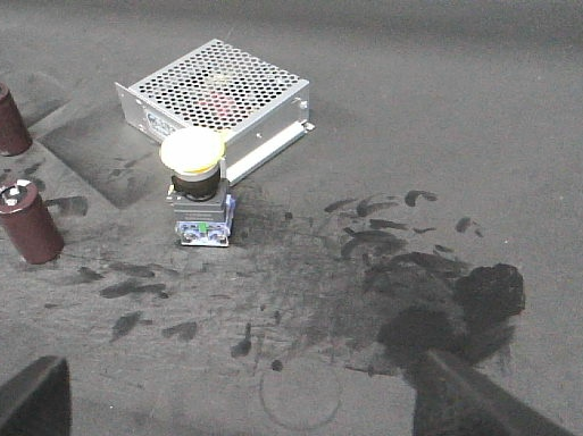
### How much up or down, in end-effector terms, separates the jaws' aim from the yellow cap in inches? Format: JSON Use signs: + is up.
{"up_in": 0.3}

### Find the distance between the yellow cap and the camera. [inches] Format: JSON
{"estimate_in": 13.1}

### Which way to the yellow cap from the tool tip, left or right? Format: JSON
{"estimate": "left"}

